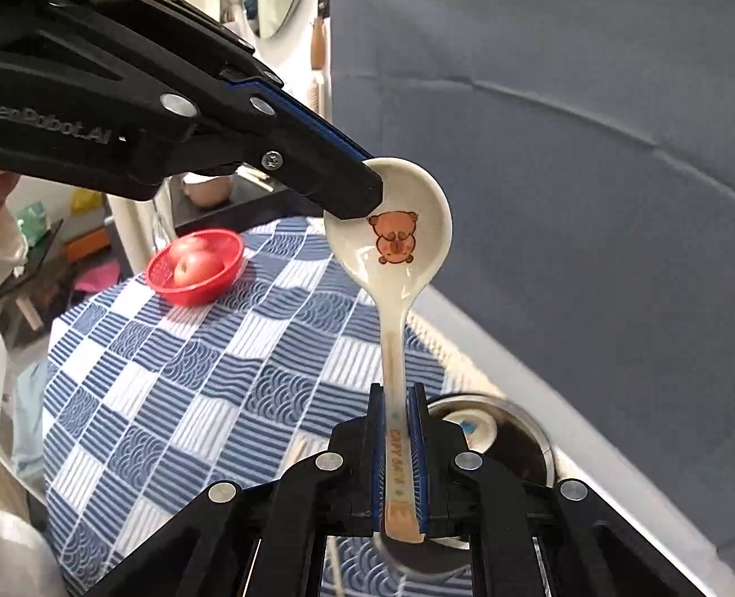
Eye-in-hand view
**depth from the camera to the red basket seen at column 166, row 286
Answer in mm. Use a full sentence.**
In camera coordinates, the red basket seen at column 166, row 286 has a depth of 501 mm.

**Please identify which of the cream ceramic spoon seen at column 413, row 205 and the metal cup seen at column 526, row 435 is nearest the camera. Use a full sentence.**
Measured from the camera, the closer of the cream ceramic spoon seen at column 413, row 205 and the metal cup seen at column 526, row 435 is the cream ceramic spoon.

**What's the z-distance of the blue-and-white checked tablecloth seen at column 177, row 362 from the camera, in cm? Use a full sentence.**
The camera is separated from the blue-and-white checked tablecloth seen at column 177, row 362 by 41.9 cm.

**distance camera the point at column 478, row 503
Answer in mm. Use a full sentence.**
From the viewpoint of this photo, the point at column 478, row 503 is 62 mm away.

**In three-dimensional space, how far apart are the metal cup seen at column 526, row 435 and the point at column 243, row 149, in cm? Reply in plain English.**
Straight-line distance, the metal cup seen at column 526, row 435 to the point at column 243, row 149: 21.2 cm.

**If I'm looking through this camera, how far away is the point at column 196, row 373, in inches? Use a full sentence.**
In this image, the depth of the point at column 196, row 373 is roughly 16.2 in.

